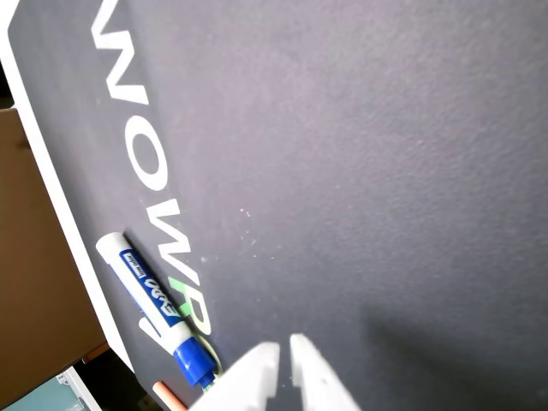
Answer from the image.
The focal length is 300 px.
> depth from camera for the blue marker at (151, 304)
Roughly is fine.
~19 centimeters
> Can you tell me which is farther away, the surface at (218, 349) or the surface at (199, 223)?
The surface at (218, 349)
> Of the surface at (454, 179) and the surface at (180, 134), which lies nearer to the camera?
The surface at (454, 179)
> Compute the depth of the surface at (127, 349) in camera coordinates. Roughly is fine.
~34 centimeters
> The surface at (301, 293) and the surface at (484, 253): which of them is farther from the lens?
The surface at (301, 293)
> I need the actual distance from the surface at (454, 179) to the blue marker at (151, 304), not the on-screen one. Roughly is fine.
~18 centimeters
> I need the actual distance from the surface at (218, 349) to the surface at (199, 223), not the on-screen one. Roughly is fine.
~8 centimeters
